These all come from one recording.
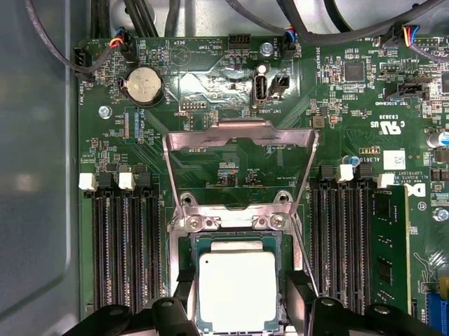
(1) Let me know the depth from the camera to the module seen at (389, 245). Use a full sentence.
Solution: The camera sees the module seen at (389, 245) at a depth of 5.5 inches.
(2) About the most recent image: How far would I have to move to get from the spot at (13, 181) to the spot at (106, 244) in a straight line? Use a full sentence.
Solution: A straight line from the spot at (13, 181) to the spot at (106, 244) would be 2.4 inches long.
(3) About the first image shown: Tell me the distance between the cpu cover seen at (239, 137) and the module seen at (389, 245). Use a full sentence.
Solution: The cpu cover seen at (239, 137) and the module seen at (389, 245) are 3.8 inches apart.
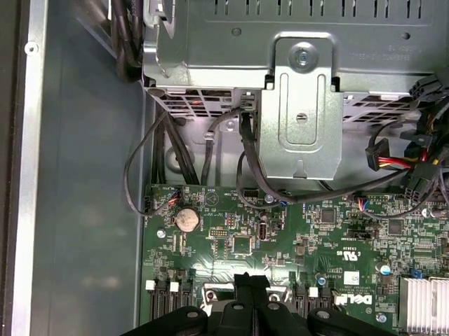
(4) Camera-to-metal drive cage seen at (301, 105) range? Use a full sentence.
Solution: From the viewpoint of this photo, the metal drive cage seen at (301, 105) is 6.4 inches away.
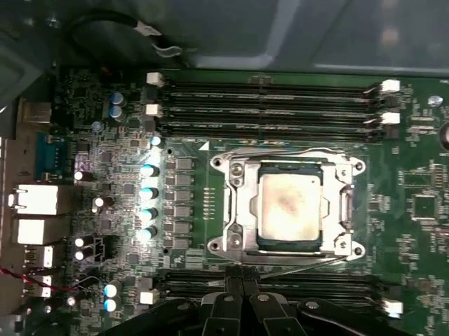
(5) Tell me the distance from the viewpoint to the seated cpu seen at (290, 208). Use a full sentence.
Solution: The seated cpu seen at (290, 208) is at a depth of 6.9 inches.
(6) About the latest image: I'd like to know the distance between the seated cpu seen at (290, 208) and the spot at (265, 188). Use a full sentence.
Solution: The distance separating the seated cpu seen at (290, 208) and the spot at (265, 188) is roughly 0.8 inches.
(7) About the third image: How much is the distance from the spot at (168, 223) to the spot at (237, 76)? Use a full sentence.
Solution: The spot at (168, 223) and the spot at (237, 76) sit about 4.3 inches from each other.
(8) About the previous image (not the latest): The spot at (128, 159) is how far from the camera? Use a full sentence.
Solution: Measured from the camera, the spot at (128, 159) is 8.4 inches away.
